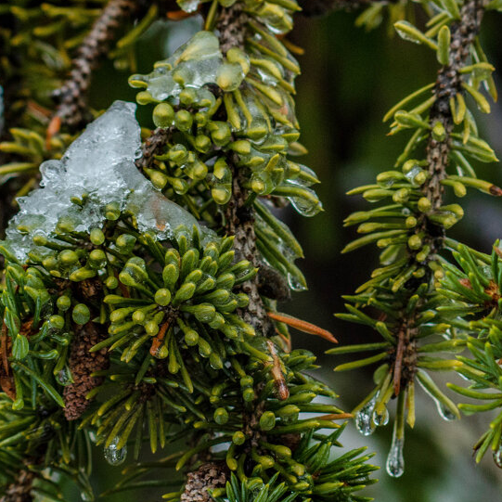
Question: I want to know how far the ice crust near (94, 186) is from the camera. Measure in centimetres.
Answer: 19.7 cm

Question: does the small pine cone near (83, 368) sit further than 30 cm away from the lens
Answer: no

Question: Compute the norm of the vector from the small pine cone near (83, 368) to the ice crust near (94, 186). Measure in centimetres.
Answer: 3.9 cm

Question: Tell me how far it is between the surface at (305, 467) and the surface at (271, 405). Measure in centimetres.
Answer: 1.5 cm

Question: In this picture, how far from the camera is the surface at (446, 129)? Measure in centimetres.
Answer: 22.4 cm

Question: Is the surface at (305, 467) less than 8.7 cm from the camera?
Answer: no

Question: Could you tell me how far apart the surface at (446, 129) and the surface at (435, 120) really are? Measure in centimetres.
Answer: 0.4 cm

